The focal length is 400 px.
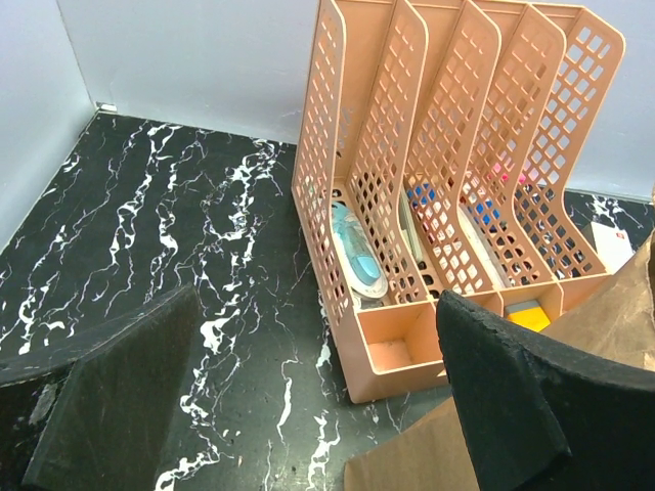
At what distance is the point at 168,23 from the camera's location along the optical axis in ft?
1.788

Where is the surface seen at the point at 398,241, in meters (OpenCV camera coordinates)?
(0.089, -0.007, 0.457)

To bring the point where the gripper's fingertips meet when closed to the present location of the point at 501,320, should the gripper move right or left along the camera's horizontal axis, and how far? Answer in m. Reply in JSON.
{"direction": "right", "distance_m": 0.052}

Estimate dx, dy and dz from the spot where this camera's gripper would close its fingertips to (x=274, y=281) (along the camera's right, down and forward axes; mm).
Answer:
(-53, 22, 341)

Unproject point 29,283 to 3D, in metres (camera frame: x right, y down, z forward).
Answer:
(-0.323, 0.039, 0.439)

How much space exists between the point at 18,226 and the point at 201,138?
0.275 metres

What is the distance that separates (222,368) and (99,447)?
0.346 m

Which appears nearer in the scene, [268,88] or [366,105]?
[366,105]

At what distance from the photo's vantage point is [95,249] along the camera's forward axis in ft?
1.571

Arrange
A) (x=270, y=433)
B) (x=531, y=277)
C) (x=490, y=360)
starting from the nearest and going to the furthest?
1. (x=490, y=360)
2. (x=270, y=433)
3. (x=531, y=277)

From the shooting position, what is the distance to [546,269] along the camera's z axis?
456 millimetres

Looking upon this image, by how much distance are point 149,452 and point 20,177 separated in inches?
21.43

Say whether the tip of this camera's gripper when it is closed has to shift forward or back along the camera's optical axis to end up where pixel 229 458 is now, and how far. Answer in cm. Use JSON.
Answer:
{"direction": "forward", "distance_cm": 21.8}

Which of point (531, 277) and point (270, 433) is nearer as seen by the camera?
point (270, 433)

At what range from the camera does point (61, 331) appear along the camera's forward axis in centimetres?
41.3

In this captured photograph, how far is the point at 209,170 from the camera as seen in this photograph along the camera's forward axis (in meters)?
0.589

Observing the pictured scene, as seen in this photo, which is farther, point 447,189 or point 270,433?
point 447,189

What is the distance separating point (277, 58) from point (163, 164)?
0.740 feet

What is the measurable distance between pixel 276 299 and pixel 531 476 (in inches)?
15.99

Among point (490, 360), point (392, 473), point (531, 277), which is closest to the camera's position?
point (490, 360)

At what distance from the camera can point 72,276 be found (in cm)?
45.2

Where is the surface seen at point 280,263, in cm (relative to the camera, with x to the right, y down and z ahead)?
(-4.9, 1.9, 50.8)

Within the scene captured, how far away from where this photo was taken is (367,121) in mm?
503

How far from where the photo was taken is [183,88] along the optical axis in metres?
0.616

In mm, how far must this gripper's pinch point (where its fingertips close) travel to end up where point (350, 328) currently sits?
252

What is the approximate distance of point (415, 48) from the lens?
38.3 centimetres

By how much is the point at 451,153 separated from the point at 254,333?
1.017 feet
